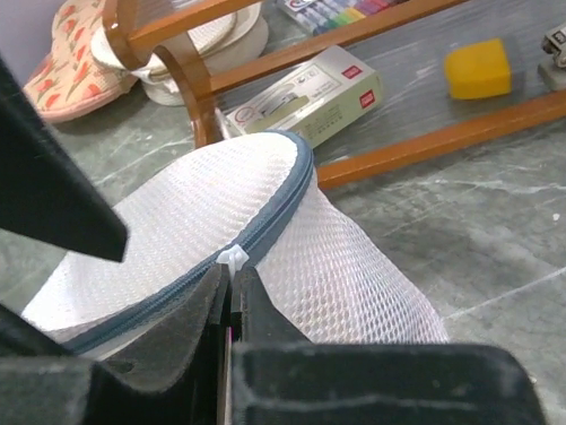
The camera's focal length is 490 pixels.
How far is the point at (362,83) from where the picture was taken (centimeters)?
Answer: Approximately 38.0 cm.
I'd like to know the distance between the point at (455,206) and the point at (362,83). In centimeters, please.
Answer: Approximately 11.7 cm.
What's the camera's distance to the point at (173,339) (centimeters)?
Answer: Approximately 8.6 cm.
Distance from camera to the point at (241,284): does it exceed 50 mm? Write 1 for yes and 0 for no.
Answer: 1
